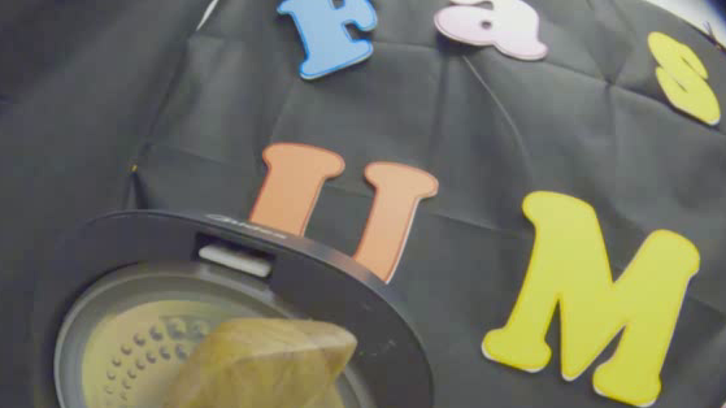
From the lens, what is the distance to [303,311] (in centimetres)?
14.8

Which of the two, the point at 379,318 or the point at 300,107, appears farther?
the point at 300,107

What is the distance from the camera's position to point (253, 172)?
81.6 cm

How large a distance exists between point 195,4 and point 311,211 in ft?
2.401

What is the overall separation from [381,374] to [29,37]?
3.083 feet

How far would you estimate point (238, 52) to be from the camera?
0.946 meters

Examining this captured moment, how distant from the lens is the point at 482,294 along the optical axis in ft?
2.168

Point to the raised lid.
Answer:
[127,383]

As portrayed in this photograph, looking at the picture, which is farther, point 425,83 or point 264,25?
point 264,25

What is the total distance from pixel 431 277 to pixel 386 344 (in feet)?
1.813

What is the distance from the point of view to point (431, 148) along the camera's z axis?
78.0cm

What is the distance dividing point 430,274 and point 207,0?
3.161ft

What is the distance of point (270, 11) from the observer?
100.1 centimetres

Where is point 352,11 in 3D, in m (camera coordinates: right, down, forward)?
(0.032, -0.522, 0.951)

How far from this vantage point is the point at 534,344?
2.002 feet

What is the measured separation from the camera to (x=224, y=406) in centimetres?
7.4

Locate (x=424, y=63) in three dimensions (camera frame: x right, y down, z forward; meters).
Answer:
(0.154, -0.329, 0.855)

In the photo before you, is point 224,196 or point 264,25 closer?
point 224,196
